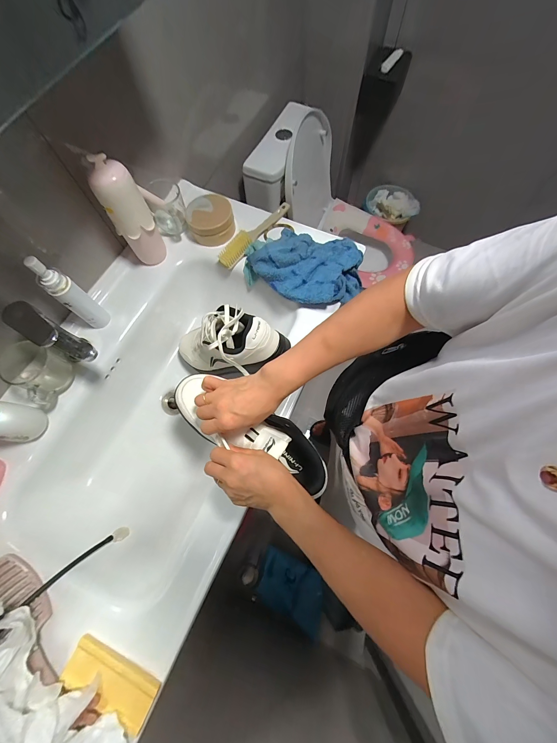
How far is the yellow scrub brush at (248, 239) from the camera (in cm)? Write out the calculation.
Edges: (221, 264), (286, 202)
True size across the line of sight ≈ 20.7 cm
Apparent size = √((286 − 221)² + (264 − 202)²) = 90 px
Focal length ≈ 280 px
Depth = focal length × true size ÷ apparent size = 280 × 20.7 ÷ 90 = 64.4 cm
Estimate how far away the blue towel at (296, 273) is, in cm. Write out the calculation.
Edges: (244, 264), (361, 285)
True size across the line of sight ≈ 25.4 cm
Apparent size = √((361 − 244)² + (285 − 264)²) = 119 px
Depth = focal length × true size ÷ apparent size = 280 × 25.4 ÷ 119 = 59.8 cm
